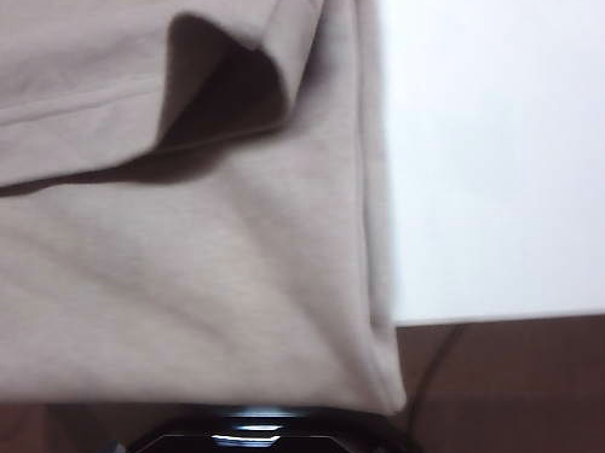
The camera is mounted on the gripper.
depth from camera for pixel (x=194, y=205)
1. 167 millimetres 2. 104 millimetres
1
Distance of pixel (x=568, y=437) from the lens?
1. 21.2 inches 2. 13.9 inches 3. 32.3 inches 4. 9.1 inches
3
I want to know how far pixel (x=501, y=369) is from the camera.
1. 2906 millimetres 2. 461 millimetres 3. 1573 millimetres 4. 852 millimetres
4
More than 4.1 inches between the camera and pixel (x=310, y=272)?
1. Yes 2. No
1
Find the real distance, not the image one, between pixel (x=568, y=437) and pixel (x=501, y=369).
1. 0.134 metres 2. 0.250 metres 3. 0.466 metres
1
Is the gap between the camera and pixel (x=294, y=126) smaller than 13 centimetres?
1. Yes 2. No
2
